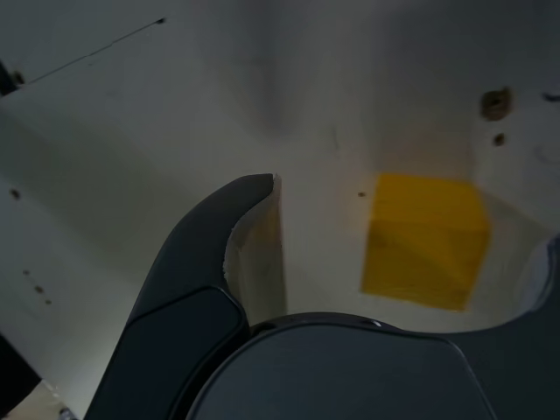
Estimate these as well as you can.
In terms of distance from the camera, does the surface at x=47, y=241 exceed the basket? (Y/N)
The camera can't see the basket from here.
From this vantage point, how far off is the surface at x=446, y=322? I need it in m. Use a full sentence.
From the viewpoint of this photo, the surface at x=446, y=322 is 0.184 meters away.
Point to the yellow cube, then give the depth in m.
x=425, y=239, 0.113 meters
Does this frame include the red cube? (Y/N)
N
